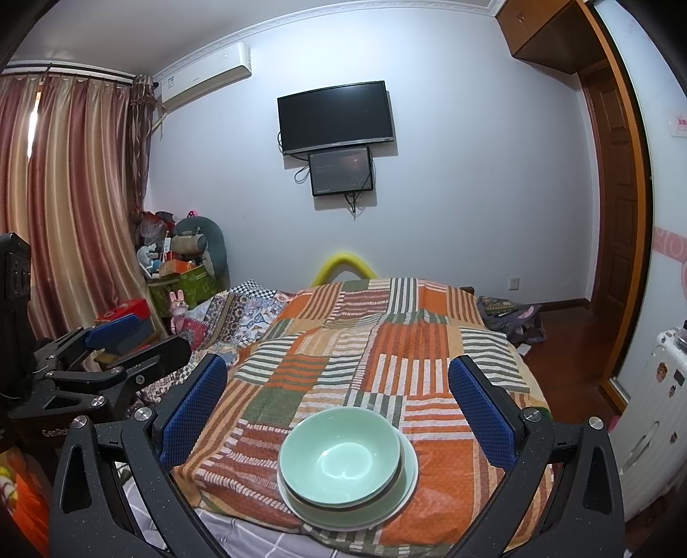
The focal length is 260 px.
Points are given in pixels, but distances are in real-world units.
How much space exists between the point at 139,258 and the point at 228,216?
31.71 inches

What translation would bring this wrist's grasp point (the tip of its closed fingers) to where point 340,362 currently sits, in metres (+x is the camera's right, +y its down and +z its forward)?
(0.009, 0.132, 0.432)

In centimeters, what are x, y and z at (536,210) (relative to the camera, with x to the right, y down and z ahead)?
(145.6, -54.1, 146.8)

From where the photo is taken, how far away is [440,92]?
133.5cm

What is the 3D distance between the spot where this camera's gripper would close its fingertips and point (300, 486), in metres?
0.224

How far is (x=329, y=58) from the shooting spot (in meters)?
1.363

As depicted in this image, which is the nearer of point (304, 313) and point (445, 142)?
point (304, 313)

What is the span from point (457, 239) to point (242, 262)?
1.575 metres

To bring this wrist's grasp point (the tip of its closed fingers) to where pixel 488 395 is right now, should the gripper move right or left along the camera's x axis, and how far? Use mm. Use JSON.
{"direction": "right", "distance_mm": 59}

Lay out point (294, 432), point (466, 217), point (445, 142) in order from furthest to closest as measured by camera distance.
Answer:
point (466, 217) > point (445, 142) > point (294, 432)

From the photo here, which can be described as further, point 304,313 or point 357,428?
point 304,313

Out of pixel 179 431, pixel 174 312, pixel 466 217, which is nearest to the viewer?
pixel 179 431

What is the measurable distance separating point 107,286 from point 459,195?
2478mm

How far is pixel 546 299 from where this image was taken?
165.9 centimetres

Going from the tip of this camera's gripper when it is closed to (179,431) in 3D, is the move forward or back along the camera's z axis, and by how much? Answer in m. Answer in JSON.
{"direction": "back", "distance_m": 0.059}

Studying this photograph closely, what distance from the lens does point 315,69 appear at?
1.407 m

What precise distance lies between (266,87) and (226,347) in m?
1.772

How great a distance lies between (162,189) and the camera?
186.6 centimetres

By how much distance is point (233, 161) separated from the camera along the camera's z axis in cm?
171.6

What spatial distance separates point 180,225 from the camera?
182.7cm

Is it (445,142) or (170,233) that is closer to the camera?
(445,142)

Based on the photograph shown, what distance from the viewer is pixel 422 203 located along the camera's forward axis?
5.309 feet

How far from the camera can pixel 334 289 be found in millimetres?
1090

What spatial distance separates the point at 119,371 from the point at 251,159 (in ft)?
6.343

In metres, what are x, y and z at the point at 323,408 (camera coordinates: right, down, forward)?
(-0.023, 0.216, 0.430)

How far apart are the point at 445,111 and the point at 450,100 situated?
0.106 m

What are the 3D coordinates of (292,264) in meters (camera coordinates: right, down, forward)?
(-0.318, -0.151, 1.904)
